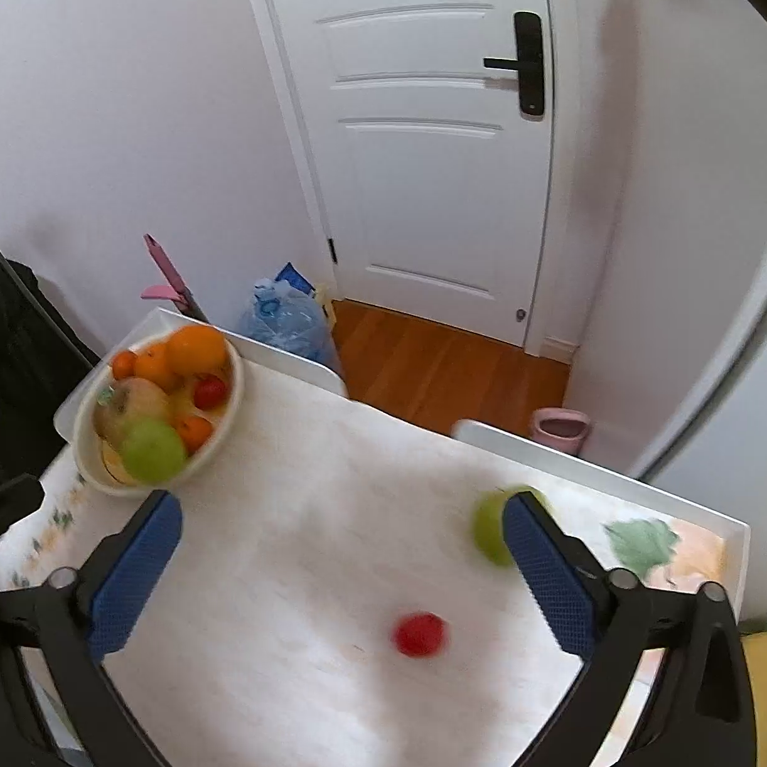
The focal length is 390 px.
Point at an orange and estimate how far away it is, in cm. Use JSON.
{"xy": [196, 348], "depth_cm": 32.7}
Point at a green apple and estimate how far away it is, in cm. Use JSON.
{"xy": [154, 452], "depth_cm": 25.6}
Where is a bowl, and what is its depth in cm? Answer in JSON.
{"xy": [91, 450], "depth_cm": 33.3}
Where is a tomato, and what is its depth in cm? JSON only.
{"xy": [210, 390], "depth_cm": 34.1}
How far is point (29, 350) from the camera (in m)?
0.51
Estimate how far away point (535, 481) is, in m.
0.25
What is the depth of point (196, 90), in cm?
72.0
